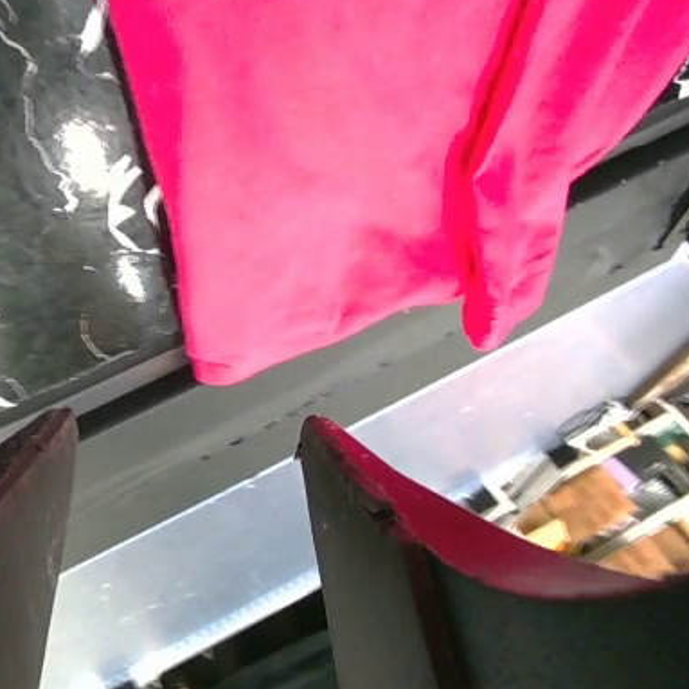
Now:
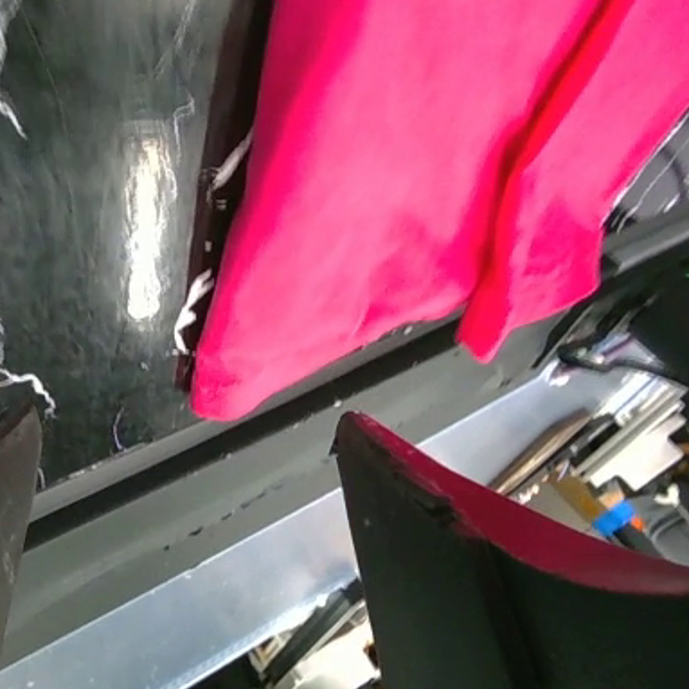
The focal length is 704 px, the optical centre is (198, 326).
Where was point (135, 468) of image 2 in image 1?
[134, 384]
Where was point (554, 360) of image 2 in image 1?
[684, 241]
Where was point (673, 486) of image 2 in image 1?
out of view
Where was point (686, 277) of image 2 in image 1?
out of view
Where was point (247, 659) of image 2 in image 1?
hidden
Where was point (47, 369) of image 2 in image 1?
out of view
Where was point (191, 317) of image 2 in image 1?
[124, 212]
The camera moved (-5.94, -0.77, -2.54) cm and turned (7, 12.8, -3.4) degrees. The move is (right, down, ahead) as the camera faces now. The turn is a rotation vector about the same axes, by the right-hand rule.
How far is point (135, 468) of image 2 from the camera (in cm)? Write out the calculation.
Match in image 1: (134, 384)
Lens distortion: small
Corrected for the turn = (134, 384) rotated by (-7, -12.8, 3.4) degrees = (-40, 468)
Parallax in x = -40 − 135 = -175 px
Pixels from centre = -40 − 198 = -238 px
Depth = (focal length × move right − pixels from centre × move ahead) / parallax = (704 × (-5.94) − (-238) × (-2.54)) / (-175) = (-4181.76 − 604.52) / (-175) = -4786.28 / (-175) = 27.4 cm
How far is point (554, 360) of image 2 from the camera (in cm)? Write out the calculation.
Match in image 1: (684, 241)
Lens distortion: too large to triangulate
Estimated depth ≈ 50.3 cm
